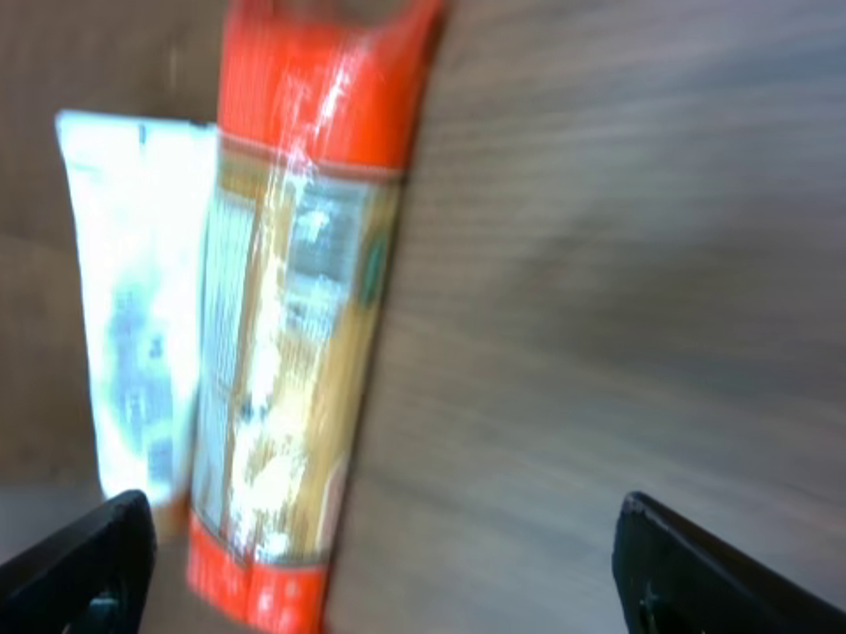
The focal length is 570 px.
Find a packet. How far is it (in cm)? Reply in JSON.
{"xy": [321, 78], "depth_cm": 19.4}
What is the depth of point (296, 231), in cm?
21.2
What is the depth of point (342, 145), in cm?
19.9
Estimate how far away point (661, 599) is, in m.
0.080
